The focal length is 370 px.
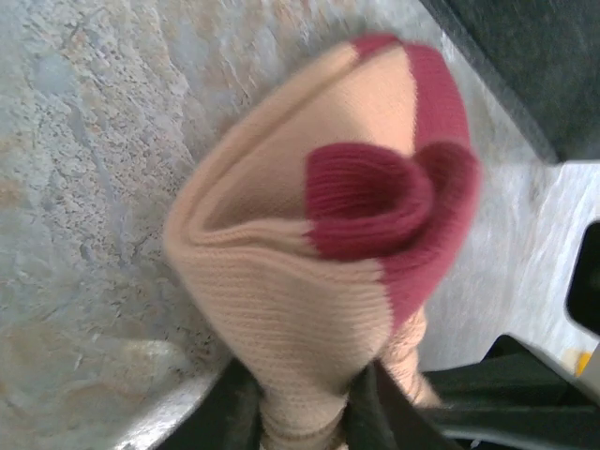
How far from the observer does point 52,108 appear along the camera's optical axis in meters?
0.070

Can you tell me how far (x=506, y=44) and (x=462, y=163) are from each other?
0.105 m

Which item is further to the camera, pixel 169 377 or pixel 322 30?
pixel 322 30

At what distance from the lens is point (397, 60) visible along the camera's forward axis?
0.394 feet

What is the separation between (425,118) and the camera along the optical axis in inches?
5.10

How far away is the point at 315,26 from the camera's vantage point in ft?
0.368

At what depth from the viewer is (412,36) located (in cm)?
14.6

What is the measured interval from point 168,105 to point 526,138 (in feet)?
0.771

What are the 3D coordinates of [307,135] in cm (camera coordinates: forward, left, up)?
(10.0, -0.2, 2.5)

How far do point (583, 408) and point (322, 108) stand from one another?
0.125 meters

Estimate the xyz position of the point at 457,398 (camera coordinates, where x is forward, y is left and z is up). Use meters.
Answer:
(0.119, -0.052, -0.056)

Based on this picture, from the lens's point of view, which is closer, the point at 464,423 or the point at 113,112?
the point at 113,112

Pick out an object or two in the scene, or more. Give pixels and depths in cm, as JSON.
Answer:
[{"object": "peach sock", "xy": [281, 300], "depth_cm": 7.5}, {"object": "tabletop", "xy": [84, 187], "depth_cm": 7.5}]

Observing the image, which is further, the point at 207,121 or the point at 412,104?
the point at 412,104

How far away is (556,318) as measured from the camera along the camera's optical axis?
322 millimetres

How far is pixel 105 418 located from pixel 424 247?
81 mm

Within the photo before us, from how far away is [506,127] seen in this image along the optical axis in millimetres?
214

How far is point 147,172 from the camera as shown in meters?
0.083
